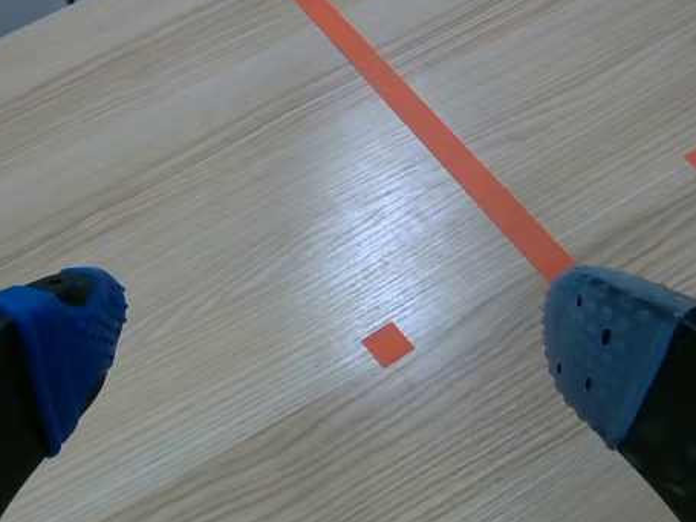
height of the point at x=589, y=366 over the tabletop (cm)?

20.4

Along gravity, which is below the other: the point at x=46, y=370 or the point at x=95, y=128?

point at x=95, y=128

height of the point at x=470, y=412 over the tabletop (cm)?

0.0

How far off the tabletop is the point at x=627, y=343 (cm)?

21.4

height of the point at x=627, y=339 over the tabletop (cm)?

21.4

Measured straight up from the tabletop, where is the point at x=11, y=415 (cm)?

22.5

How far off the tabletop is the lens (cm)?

30.4

